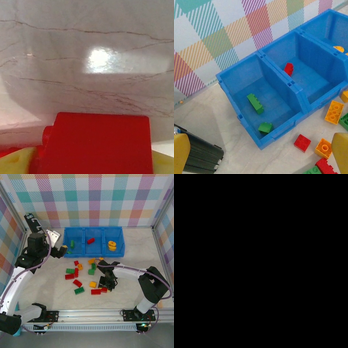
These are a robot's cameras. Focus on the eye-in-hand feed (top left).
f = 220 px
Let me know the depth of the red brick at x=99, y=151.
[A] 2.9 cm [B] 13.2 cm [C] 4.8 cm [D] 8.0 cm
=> D
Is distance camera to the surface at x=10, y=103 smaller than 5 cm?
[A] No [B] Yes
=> A
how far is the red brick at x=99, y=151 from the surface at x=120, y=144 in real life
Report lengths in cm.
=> 0.8 cm.
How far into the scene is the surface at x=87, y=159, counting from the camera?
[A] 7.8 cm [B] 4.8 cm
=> A
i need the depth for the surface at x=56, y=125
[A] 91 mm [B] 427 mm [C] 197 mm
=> A
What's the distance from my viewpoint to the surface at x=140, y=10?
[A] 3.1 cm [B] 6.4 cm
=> B
